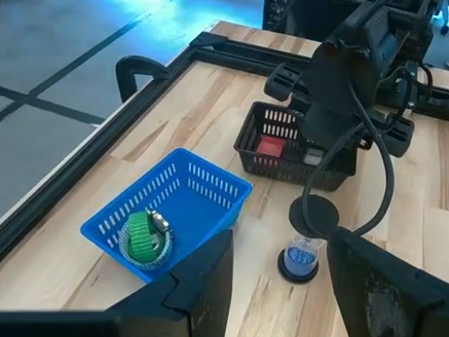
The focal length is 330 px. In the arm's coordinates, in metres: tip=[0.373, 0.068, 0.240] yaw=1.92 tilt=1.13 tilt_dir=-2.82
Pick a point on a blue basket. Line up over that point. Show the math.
Blue basket: at (186, 188)
Going straight down, the gripper lands: below the image
Gap right in the image ≈ -0.089 m
Gap up in the image ≈ 0.239 m
Image right, in the arm's axes = (cos(yaw), sin(yaw)) = (cos(1.92), sin(1.92)) = (-0.342, 0.940)
Image up, in the arm's axes = (-sin(yaw), cos(yaw)) = (-0.940, -0.342)
Move = gap right × image right + gap up × image up = -0.089 × (-0.342, 0.940) + 0.239 × (-0.940, -0.342) = (-0.194, -0.165) m
Target = tip + move = (0.373, 0.068) + (-0.194, -0.165) = (0.179, -0.097) m
Distance to move = √((-0.194)² + (-0.165)²) = 0.255 m
Already lined up (within 0.02 m)? 0.255 ≥ 0.02, so no
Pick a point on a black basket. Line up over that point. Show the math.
Black basket: at (270, 121)
Going straight down, the gripper lands: below the image
Gap right in the image ≈ 0.024 m
Gap up in the image ≈ 0.357 m
Image right, in the arm's axes = (cos(yaw), sin(yaw)) = (cos(1.92), sin(1.92)) = (-0.342, 0.940)
Image up, in the arm's axes = (-sin(yaw), cos(yaw)) = (-0.940, -0.342)
Move = gap right × image right + gap up × image up = 0.024 × (-0.342, 0.940) + 0.357 × (-0.940, -0.342) = (-0.344, -0.100) m
Target = tip + move = (0.373, 0.068) + (-0.344, -0.100) = (0.029, -0.032) m
Distance to move = √((-0.344)² + (-0.100)²) = 0.358 m
Already lined up (within 0.02 m)? 0.358 ≥ 0.02, so no
